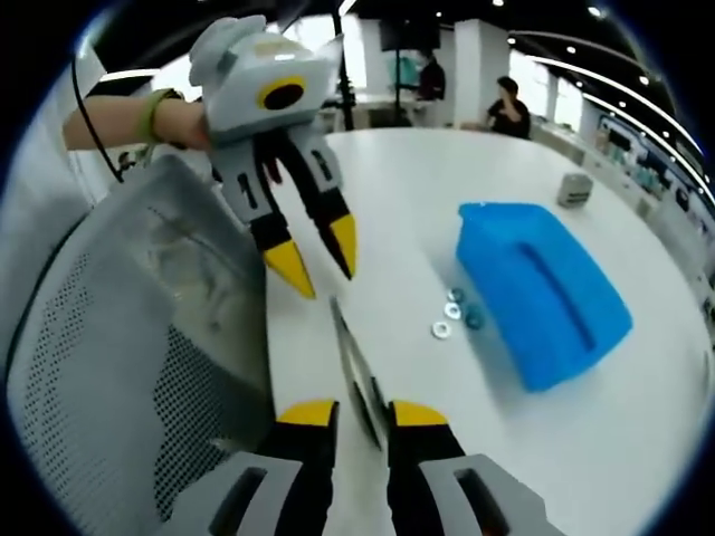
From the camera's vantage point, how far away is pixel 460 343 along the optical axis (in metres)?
0.163

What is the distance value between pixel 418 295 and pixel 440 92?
2.466m

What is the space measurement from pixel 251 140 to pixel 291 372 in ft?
0.536

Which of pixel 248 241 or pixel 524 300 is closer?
pixel 524 300

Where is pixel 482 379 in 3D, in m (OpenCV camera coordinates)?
(0.085, 0.066, 0.142)

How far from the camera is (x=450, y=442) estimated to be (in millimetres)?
62

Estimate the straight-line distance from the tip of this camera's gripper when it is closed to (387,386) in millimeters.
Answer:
25

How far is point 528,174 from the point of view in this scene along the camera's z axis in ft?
1.319

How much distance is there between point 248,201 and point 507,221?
0.781 feet

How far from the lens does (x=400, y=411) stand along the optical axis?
87 mm

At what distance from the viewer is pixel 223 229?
211 mm

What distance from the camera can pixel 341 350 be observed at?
165mm

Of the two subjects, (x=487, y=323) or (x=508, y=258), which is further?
(x=508, y=258)

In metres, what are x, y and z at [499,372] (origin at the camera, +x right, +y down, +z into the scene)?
(0.101, 0.064, 0.143)

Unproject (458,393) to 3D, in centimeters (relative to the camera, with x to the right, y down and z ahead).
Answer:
(6.5, 7.3, 13.8)

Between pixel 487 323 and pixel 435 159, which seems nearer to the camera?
pixel 487 323

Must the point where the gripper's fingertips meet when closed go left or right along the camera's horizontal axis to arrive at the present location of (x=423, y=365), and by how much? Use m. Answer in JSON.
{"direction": "right", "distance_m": 0.040}

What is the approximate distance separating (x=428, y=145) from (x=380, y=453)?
60.3 cm

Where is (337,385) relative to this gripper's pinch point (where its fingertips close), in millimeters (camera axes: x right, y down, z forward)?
(-19, 5, 22)

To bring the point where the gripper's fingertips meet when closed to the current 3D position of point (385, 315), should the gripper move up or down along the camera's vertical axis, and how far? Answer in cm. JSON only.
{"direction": "up", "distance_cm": 3.8}

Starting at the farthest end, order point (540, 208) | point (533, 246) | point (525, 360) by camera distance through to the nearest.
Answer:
1. point (533, 246)
2. point (540, 208)
3. point (525, 360)

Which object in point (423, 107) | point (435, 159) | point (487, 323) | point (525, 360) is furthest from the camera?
point (423, 107)

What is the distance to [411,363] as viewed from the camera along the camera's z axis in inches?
6.12

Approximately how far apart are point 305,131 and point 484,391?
224 millimetres

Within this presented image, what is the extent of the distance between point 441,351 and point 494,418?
0.064 metres

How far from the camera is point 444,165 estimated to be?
0.395 metres

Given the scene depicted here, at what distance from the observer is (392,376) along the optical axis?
150 millimetres
